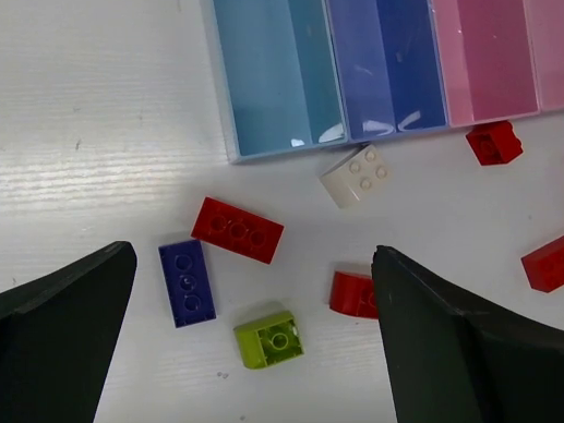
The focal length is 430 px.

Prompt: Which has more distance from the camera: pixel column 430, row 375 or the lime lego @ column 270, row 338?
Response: lime lego @ column 270, row 338

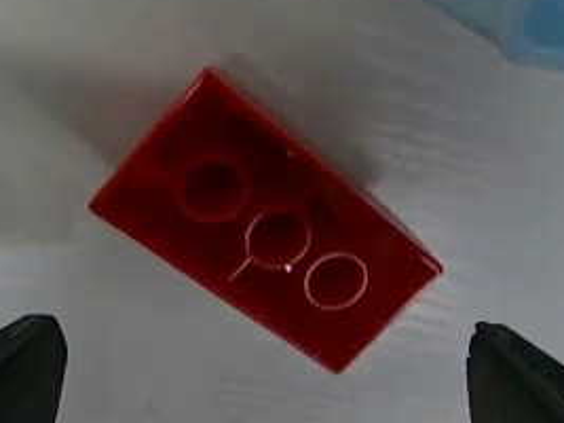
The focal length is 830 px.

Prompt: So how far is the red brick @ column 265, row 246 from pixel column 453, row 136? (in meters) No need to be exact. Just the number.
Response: 0.05

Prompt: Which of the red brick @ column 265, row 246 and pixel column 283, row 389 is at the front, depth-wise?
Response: red brick @ column 265, row 246

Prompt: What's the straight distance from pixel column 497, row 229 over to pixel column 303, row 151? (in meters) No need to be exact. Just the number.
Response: 0.06

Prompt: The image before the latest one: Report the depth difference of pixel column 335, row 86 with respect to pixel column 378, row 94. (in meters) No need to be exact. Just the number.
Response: -0.08

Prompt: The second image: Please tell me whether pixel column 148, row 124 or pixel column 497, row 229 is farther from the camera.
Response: pixel column 497, row 229

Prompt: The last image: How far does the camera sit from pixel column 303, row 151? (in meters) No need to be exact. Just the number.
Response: 0.15

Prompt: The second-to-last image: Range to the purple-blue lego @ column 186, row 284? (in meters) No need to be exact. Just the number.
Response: 0.32

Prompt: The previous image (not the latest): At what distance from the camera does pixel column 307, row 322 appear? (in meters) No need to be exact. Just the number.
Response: 0.36

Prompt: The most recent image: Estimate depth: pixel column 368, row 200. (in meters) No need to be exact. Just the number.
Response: 0.16

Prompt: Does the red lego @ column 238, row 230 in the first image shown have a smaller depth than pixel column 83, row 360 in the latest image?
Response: no

